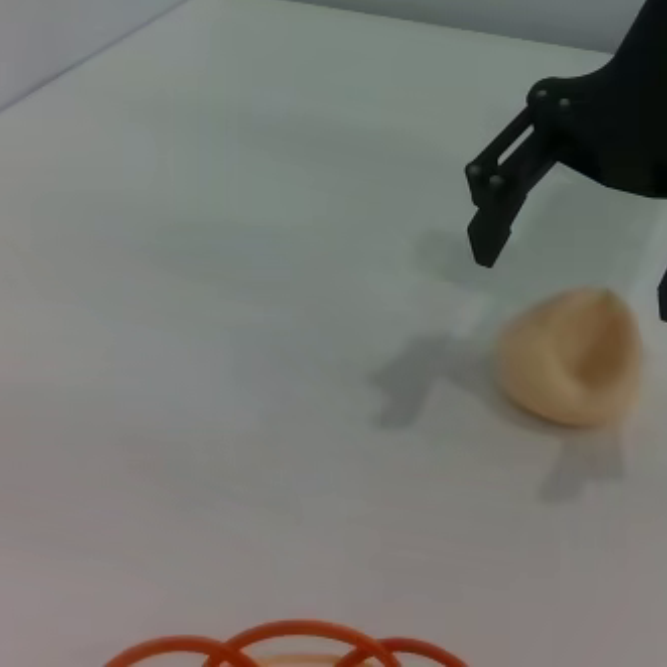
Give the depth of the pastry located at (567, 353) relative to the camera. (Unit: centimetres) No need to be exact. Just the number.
48
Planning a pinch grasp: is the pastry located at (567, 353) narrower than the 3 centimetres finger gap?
no
